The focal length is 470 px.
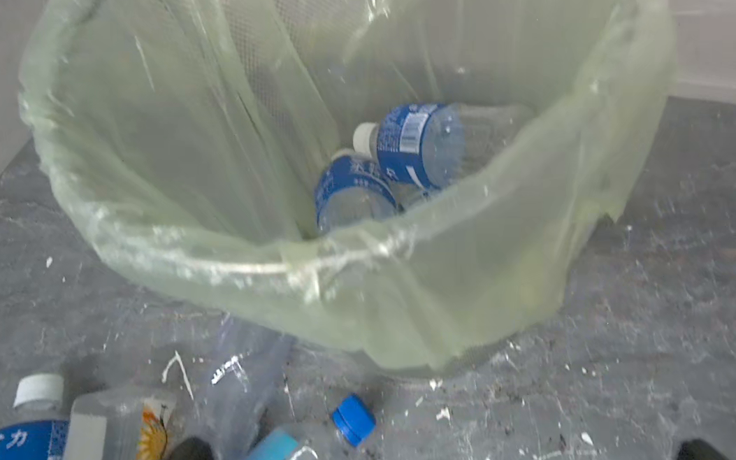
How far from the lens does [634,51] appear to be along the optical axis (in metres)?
0.145

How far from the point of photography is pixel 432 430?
38.5 centimetres

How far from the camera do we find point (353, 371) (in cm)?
42.6

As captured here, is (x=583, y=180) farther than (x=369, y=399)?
No

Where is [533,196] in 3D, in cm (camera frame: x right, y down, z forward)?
(5.3, -1.0, 14.3)

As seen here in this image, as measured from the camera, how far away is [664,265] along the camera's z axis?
381 mm

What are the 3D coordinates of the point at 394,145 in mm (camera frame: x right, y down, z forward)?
(21, -58, 339)

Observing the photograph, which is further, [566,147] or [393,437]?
[393,437]

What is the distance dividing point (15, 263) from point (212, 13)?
430 millimetres

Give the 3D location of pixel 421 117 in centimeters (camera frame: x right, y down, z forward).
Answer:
(4.0, -7.7, 33.7)

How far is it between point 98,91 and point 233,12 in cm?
10.1

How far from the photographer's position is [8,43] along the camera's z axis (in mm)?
712

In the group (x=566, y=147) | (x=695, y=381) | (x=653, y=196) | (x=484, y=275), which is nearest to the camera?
(x=566, y=147)

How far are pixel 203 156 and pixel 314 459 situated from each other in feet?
0.701

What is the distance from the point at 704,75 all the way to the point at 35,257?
750 mm

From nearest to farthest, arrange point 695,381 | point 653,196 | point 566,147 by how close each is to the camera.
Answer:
point 566,147, point 695,381, point 653,196

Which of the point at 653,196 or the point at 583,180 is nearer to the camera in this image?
the point at 583,180

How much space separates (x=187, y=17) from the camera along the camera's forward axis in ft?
0.943

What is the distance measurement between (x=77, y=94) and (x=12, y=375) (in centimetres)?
40.1

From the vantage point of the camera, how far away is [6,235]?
23.93 inches

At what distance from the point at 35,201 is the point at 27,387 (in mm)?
251

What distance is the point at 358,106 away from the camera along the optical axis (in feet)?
1.315

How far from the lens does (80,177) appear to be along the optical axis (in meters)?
0.191
